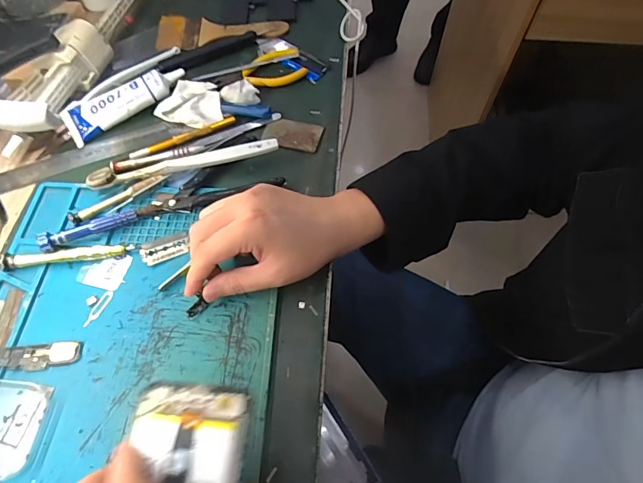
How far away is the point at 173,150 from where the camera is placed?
1.376 feet

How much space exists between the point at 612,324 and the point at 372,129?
1.515 meters

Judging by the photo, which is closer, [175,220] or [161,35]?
[175,220]

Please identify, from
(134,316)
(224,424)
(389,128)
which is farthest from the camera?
(389,128)

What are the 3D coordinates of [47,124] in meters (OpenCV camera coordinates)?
(-0.265, -0.113, 0.389)

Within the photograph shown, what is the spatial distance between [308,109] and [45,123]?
263mm

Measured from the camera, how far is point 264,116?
1.459 feet

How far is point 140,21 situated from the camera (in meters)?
0.549

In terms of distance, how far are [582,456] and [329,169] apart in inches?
12.06

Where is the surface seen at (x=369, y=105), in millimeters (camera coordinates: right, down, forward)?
(186, -529, 1627)

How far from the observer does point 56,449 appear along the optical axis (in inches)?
11.53

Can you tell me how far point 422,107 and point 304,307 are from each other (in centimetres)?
150.3

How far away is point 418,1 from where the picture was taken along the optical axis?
60.10 inches

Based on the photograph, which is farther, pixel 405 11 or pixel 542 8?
pixel 405 11

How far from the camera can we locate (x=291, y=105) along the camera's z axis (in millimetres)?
460

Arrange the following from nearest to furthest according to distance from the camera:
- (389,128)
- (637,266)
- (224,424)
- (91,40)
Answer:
(224,424)
(637,266)
(91,40)
(389,128)

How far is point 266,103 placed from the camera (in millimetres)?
457

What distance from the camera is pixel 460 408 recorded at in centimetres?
49.9

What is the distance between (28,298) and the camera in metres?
0.346

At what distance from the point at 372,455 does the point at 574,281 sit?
0.370m

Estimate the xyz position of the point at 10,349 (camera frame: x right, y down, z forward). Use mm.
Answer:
(-248, 86, 322)

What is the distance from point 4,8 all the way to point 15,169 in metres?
0.256
